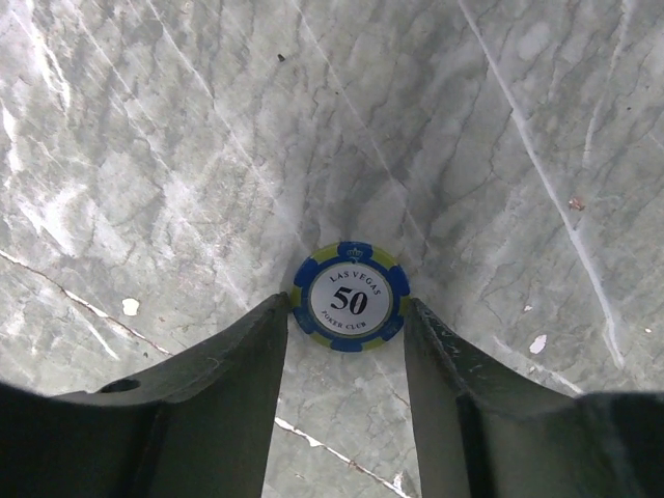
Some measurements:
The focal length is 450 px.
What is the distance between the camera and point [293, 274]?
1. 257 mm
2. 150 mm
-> 2
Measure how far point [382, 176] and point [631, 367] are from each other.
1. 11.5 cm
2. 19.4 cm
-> 1
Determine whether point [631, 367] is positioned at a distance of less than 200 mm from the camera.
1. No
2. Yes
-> 2
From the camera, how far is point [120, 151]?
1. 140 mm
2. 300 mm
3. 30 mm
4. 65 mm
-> 1
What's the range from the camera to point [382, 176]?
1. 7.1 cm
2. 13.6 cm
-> 2
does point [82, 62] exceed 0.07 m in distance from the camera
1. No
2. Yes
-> 2
